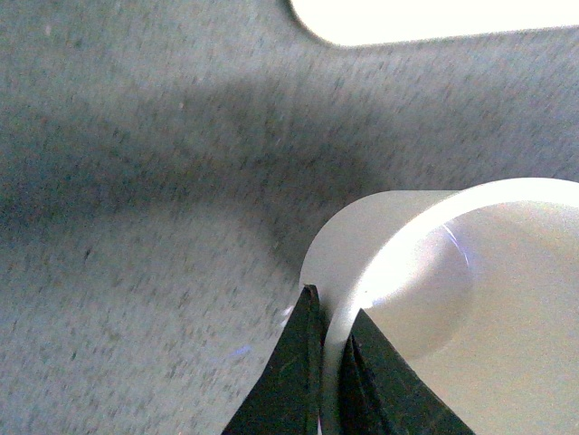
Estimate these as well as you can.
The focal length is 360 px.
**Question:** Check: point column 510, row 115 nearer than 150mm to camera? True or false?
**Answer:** false

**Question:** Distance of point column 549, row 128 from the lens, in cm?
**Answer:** Estimated at 22.5cm.

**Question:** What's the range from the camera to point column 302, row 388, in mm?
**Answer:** Estimated at 64mm.

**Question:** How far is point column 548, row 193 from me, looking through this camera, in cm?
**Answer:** Somewhere near 7.8cm.

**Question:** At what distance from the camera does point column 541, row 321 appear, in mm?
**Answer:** Roughly 131mm from the viewpoint.

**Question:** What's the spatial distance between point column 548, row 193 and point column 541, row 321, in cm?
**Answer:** Best guess: 7.6cm.

